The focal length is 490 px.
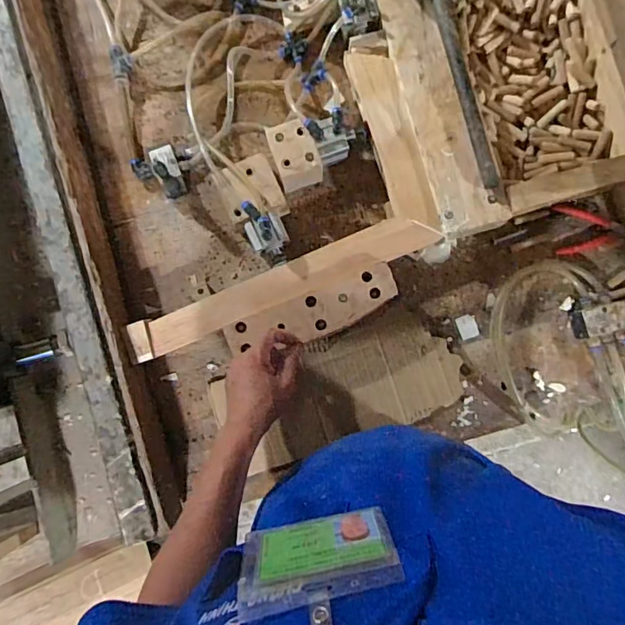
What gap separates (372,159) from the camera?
2.502 ft

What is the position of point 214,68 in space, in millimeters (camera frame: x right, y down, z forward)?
(-155, -386, 773)

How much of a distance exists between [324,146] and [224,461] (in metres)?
0.451

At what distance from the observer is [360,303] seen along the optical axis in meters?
0.696

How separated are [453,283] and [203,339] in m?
0.396

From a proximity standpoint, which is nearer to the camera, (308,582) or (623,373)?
(308,582)

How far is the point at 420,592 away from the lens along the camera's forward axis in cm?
27.4

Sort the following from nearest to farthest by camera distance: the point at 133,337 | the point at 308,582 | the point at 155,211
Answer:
the point at 308,582 < the point at 133,337 < the point at 155,211

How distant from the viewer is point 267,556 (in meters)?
0.337

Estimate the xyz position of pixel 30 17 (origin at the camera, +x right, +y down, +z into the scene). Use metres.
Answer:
(-0.415, -0.435, 0.721)

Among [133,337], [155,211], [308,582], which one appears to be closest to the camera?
[308,582]

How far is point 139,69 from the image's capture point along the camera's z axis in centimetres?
77.4

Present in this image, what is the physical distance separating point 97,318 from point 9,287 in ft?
0.693

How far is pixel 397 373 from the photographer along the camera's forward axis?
0.750m

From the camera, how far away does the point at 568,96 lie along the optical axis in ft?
2.404

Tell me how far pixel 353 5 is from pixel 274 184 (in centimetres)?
28.2

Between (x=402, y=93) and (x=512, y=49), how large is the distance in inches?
7.85

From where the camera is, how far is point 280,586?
308mm

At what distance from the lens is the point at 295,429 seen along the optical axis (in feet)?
2.468

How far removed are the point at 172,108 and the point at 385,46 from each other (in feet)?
1.130

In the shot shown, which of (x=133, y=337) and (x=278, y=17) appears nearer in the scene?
(x=133, y=337)

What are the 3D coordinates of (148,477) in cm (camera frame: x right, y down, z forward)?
(-22.5, 22.6, 67.3)

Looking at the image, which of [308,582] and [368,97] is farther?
[368,97]
